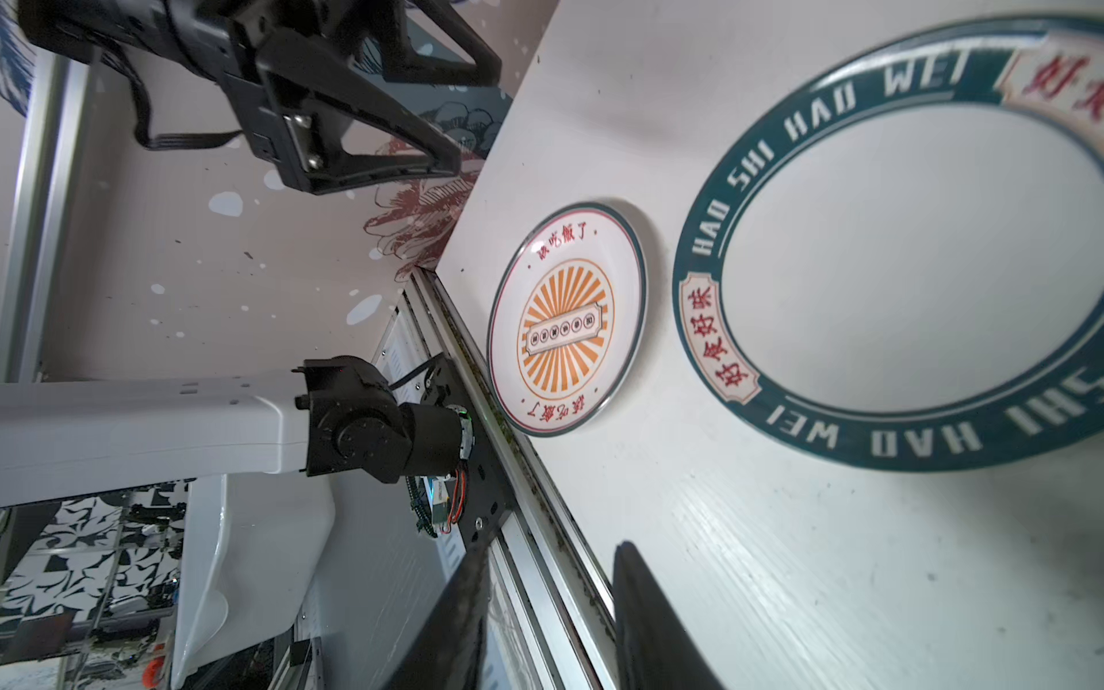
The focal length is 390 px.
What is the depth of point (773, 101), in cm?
23.2
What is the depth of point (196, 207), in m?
0.455
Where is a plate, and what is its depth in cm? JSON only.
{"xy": [572, 288], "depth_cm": 31.9}
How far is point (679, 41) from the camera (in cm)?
29.7
